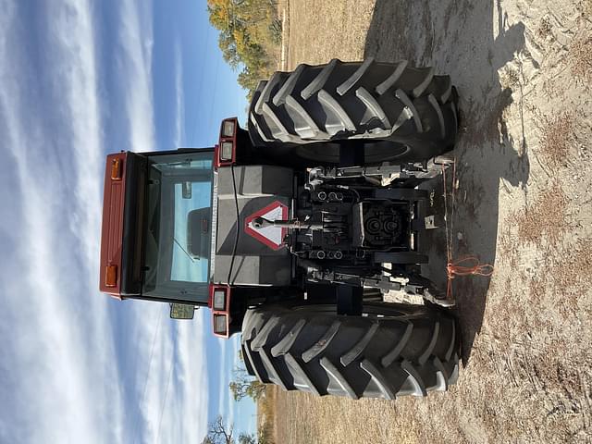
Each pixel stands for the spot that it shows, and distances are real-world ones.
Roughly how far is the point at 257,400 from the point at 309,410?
15.9 metres

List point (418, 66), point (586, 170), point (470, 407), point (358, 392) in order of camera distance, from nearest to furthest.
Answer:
point (586, 170) → point (358, 392) → point (470, 407) → point (418, 66)

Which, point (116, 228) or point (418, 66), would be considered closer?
point (116, 228)

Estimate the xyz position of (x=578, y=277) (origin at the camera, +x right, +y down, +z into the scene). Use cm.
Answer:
(171, 33, 295)

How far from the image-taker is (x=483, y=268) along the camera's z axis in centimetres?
398

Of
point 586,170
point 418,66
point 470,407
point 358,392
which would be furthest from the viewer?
point 418,66

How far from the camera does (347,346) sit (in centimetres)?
361

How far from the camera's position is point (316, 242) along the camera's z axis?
4328mm

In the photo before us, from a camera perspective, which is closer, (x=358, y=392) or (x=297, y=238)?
(x=358, y=392)

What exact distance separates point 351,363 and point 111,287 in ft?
7.75

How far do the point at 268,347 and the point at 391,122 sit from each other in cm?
198

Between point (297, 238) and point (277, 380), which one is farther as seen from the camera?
point (297, 238)

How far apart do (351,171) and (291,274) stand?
111 centimetres

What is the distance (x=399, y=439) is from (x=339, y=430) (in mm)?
2830

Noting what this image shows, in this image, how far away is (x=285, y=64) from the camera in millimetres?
21203

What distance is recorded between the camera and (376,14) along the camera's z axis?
760 cm

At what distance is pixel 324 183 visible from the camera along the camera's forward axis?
4.45m

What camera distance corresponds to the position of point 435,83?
3969 millimetres

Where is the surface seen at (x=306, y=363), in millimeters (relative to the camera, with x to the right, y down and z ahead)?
(79, 1049, 3619)

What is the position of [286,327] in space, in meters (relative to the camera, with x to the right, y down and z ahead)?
(-0.08, 0.84, 3.87)

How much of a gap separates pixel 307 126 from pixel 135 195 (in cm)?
188

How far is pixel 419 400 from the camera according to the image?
521cm

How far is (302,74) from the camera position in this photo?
3830 mm
